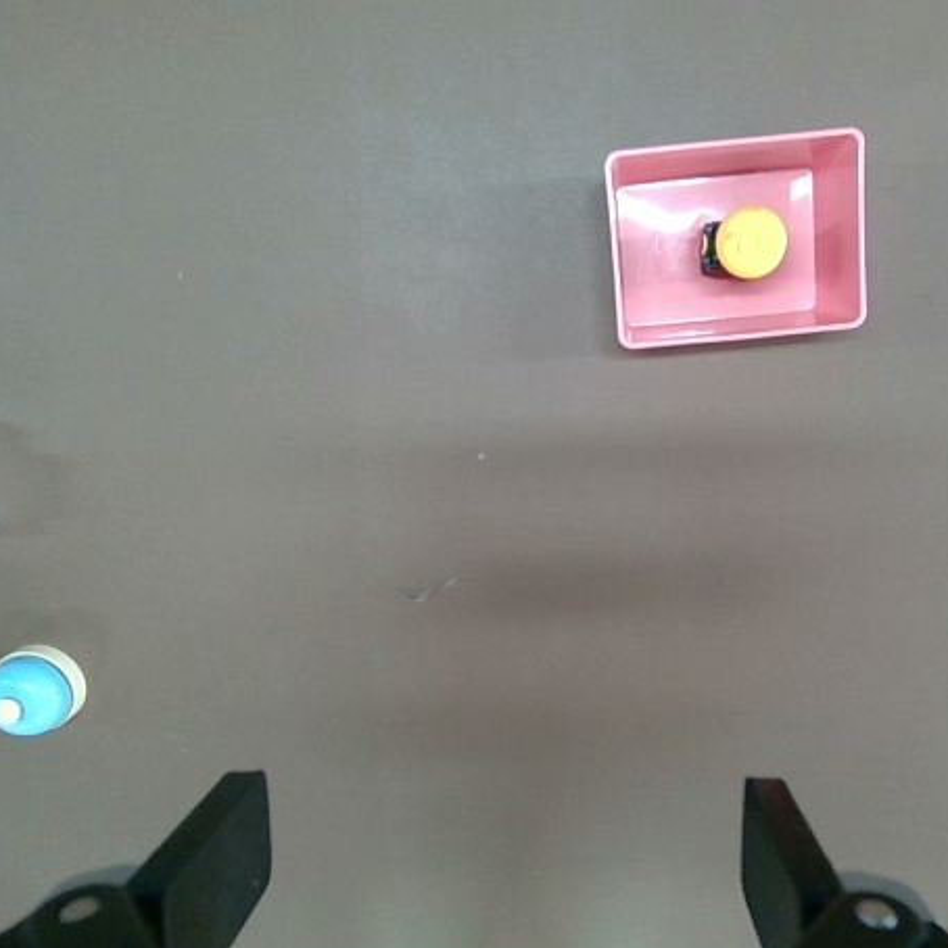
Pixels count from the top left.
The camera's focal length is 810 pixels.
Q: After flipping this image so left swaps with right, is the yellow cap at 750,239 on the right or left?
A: left
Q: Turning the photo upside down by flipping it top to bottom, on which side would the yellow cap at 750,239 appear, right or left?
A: right
